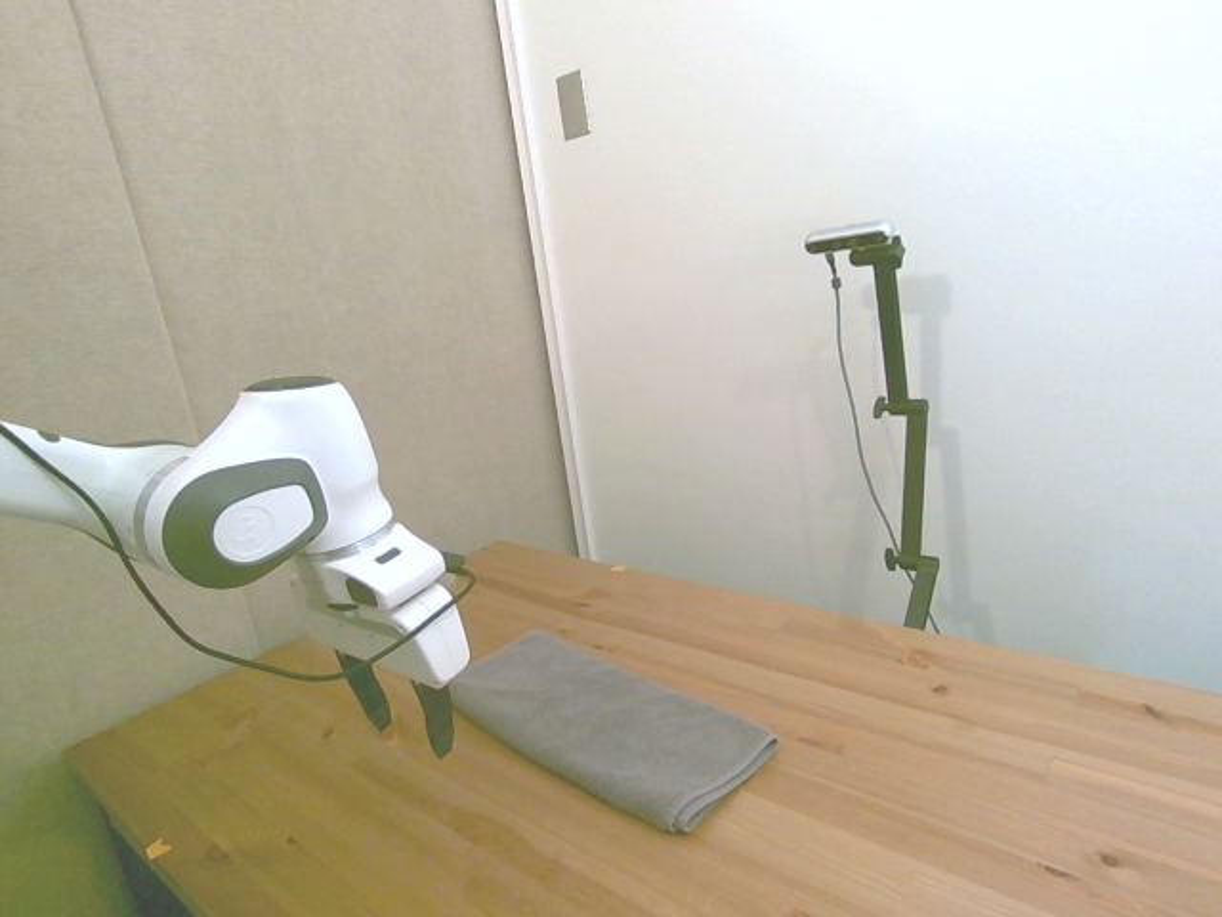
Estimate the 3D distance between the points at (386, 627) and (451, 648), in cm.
6.2
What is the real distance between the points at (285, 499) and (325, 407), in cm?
7.9
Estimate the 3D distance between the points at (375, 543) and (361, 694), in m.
0.191
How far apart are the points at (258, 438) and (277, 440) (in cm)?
1.3
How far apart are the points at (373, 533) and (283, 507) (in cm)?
9.1
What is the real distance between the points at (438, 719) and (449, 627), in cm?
10.8
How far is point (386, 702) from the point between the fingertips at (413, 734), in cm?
4.5
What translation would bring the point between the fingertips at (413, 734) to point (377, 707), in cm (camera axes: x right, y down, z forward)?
-3.8, -2.0, 1.4
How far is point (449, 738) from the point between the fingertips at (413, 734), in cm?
5.0
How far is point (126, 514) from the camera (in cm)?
54.4
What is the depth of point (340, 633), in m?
0.675
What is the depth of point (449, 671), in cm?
60.7
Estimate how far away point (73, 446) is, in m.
0.547
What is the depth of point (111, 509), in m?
0.559
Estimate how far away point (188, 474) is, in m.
0.517
